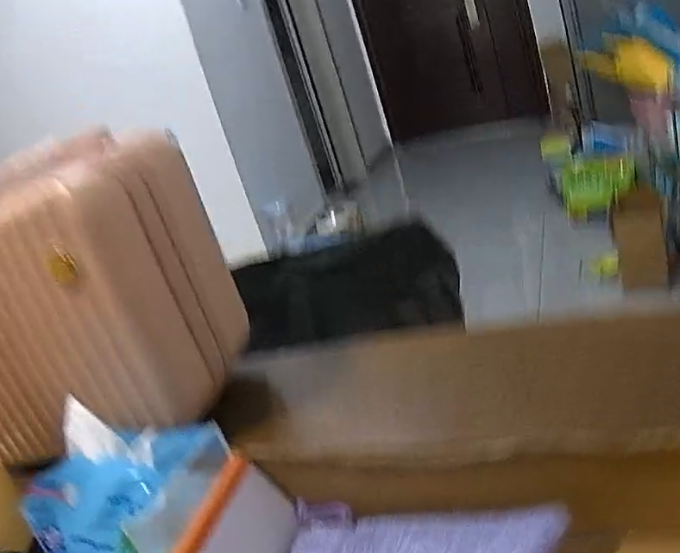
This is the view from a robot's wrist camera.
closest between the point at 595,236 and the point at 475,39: the point at 595,236
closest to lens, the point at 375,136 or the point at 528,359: the point at 528,359
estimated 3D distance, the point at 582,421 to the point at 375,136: 428 cm
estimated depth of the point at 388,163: 438 cm
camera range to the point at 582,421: 37 cm
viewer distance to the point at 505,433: 38 cm
